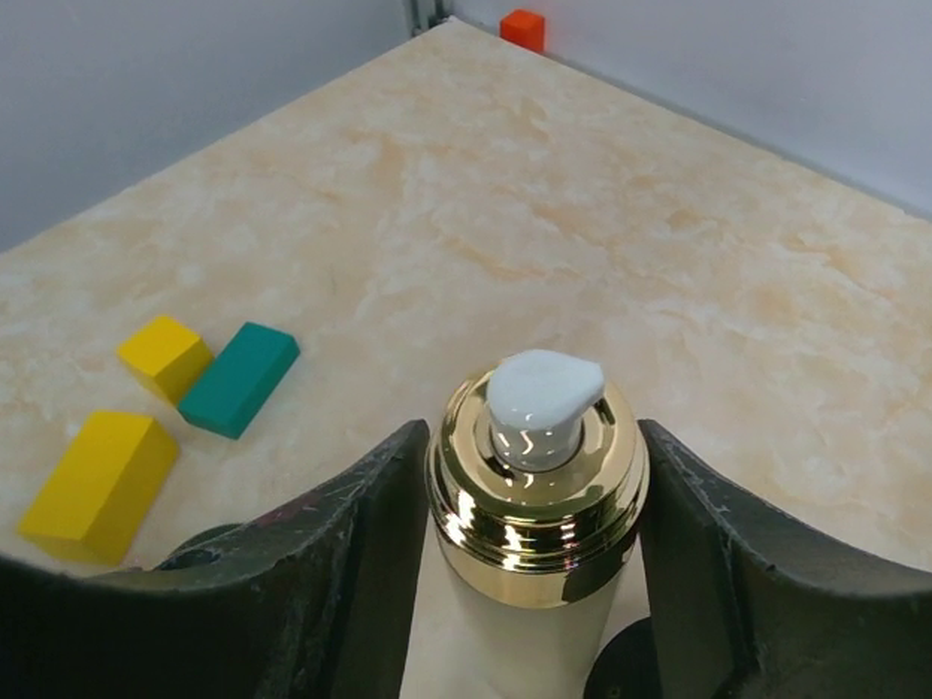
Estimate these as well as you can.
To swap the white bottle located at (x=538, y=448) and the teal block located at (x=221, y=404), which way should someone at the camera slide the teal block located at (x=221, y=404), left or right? right
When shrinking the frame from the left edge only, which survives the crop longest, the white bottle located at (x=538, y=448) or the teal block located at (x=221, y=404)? the white bottle
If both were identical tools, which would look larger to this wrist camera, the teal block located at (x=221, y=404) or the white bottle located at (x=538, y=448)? the white bottle
